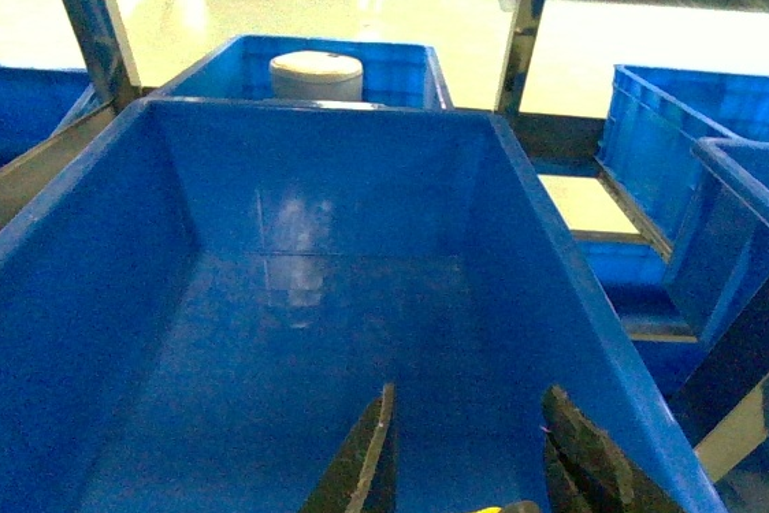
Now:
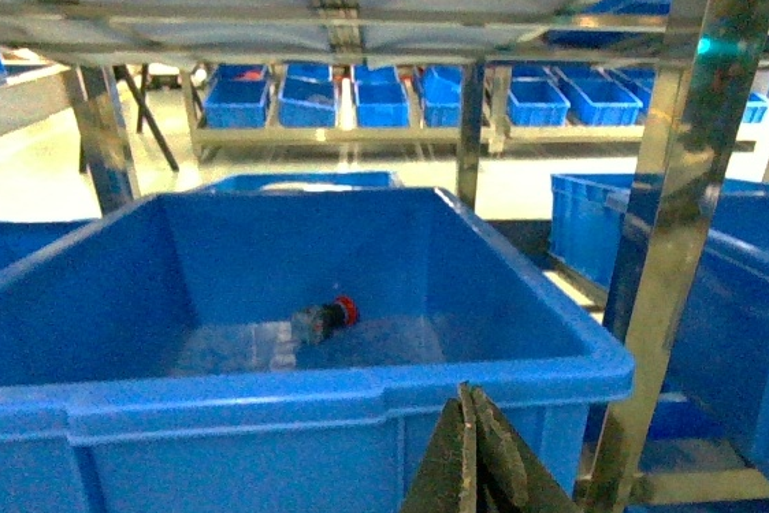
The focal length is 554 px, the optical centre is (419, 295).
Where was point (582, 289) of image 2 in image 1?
[628, 211]
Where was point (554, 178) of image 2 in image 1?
[619, 72]
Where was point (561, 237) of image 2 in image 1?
[615, 146]
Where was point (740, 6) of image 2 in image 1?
out of view
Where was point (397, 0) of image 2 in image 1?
out of view
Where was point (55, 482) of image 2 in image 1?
out of view
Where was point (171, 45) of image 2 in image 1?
out of view
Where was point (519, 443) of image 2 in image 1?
on the gripper
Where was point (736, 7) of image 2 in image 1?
out of view
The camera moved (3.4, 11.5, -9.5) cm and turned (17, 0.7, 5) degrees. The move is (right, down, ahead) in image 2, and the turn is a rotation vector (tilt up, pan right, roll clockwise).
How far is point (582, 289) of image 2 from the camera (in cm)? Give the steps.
Same point in image 1: (628, 211)
Lens distortion: small
With the camera's turn undone = (628, 211) rotated by (-17, -0.7, -5) degrees = (618, 359)
Shift in y = 359 - 289 = 70 px
Pixels from centre = 359 - 295 = 64 px
Depth = (focal length * move down - pixels from centre * move ahead) / shift = (554 * 11.5 - 64 * (-9.5)) / 70 = (6371 - (-608)) / 70 = 6979 / 70 = 99.7 cm
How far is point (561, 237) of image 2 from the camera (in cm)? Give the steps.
Same point in image 1: (615, 146)
Lens distortion: small
With the camera's turn undone = (615, 146) rotated by (-17, -0.7, -5) degrees = (594, 298)
Shift in y = 298 - 237 = 61 px
Pixels from centre = 298 - 295 = 3 px
Depth = (focal length * move down - pixels from centre * move ahead) / shift = (554 * 11.5 - 3 * (-9.5)) / 61 = (6371 - (-28.5)) / 61 = 6399.5 / 61 = 104.9 cm
